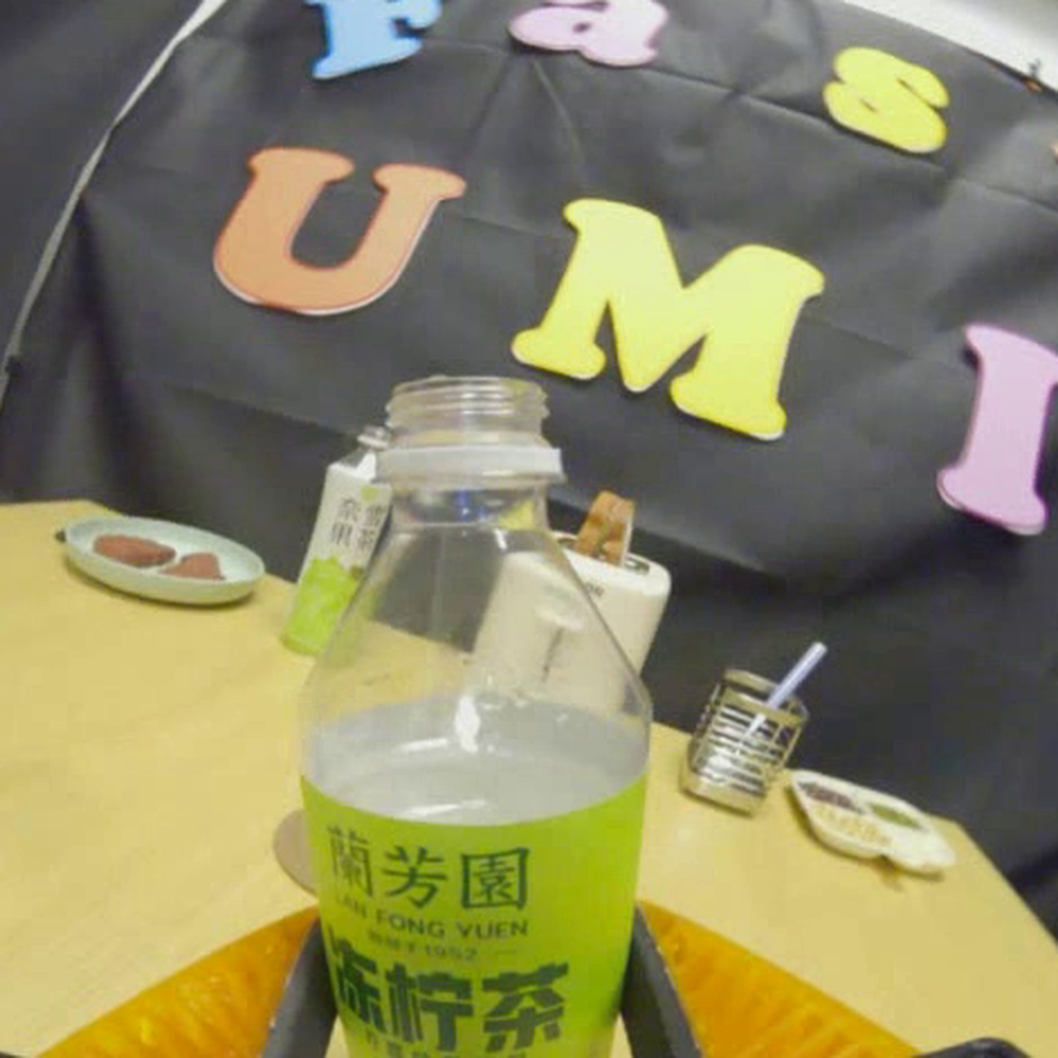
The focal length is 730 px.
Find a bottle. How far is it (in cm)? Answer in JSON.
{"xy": [477, 728], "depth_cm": 11.1}
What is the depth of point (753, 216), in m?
0.722
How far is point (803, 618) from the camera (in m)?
0.779
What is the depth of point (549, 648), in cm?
11.6
